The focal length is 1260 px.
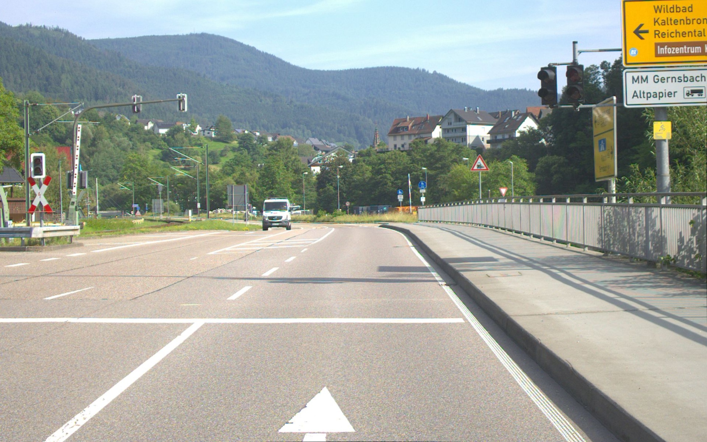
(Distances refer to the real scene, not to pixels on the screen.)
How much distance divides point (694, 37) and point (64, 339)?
11442 mm

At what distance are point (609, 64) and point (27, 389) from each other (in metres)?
12.8

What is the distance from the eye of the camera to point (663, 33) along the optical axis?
20138 millimetres

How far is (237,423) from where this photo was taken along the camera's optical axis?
342 inches

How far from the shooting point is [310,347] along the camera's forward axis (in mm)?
13047

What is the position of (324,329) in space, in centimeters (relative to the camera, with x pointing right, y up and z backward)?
(-31, -130, -1458)

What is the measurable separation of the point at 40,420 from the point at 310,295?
1093 centimetres

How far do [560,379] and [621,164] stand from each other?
13.9 metres

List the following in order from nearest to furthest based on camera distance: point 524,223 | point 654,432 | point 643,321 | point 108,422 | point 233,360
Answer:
point 654,432, point 108,422, point 233,360, point 643,321, point 524,223

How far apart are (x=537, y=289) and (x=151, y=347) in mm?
6543

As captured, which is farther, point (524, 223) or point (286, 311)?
point (524, 223)

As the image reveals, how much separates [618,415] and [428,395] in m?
2.03

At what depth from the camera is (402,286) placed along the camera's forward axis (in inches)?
851

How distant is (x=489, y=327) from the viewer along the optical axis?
48.5ft

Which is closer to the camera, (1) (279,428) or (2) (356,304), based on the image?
(1) (279,428)

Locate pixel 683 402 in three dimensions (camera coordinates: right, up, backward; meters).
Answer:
(2.21, -1.23, -8.38)

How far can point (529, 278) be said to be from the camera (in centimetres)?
1994

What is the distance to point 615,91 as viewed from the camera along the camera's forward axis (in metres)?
20.3

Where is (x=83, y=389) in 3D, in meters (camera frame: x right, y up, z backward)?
(-2.17, -1.39, -10.22)

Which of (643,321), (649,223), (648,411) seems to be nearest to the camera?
(648,411)

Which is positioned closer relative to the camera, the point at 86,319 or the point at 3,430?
the point at 3,430

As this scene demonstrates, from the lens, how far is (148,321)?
51.1 ft

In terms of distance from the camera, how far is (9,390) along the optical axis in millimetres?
10261
